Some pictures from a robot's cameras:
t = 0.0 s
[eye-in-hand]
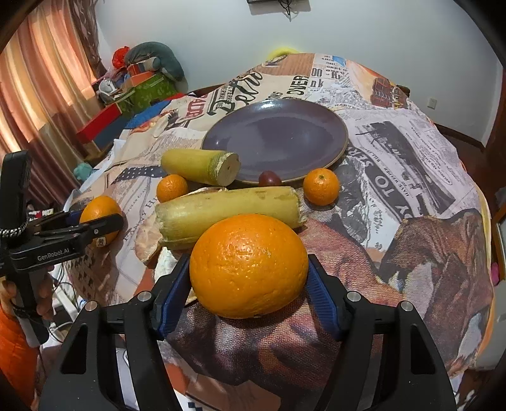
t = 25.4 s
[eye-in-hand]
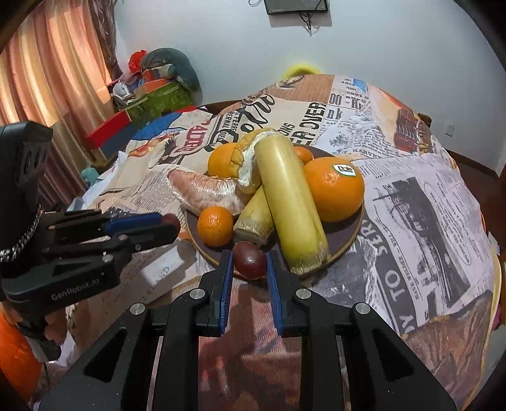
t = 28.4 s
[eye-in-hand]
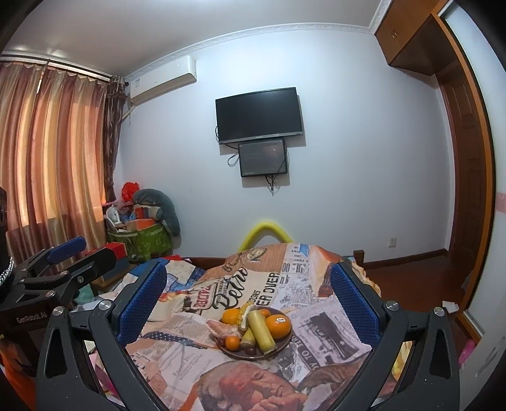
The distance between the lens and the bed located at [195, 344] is 385 millimetres.
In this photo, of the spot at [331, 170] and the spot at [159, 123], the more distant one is the spot at [159, 123].
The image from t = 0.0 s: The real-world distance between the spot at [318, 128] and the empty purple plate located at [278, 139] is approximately 57 millimetres.
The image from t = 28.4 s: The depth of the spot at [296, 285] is 655 millimetres.
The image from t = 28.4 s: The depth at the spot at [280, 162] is 1550 millimetres.
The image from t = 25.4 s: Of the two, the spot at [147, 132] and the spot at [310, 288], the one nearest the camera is the spot at [310, 288].
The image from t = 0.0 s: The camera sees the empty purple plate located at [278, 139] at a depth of 250 millimetres.
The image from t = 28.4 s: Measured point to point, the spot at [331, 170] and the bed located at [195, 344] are 1574 millimetres apart.
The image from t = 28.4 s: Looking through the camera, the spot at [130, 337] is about 67 millimetres away.
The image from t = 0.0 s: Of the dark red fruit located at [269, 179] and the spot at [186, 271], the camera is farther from the dark red fruit located at [269, 179].
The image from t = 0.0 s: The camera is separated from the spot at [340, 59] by 461 millimetres.
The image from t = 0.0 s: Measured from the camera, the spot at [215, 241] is 93 millimetres away.
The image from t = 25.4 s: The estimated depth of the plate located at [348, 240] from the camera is 152 millimetres.
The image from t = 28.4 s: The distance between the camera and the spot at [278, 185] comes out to 1663 millimetres.
